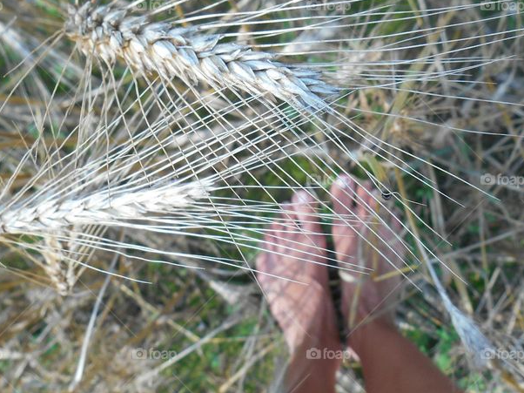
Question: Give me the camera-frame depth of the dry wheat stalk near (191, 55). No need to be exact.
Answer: approx. 197 millimeters

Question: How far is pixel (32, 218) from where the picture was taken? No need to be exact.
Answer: approx. 219 millimeters

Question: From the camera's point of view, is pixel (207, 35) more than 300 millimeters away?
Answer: nope

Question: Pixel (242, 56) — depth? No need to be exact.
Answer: approx. 194 millimeters

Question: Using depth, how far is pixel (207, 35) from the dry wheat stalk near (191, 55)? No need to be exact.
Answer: approx. 8 millimeters

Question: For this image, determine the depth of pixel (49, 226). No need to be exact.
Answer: approx. 217 millimeters

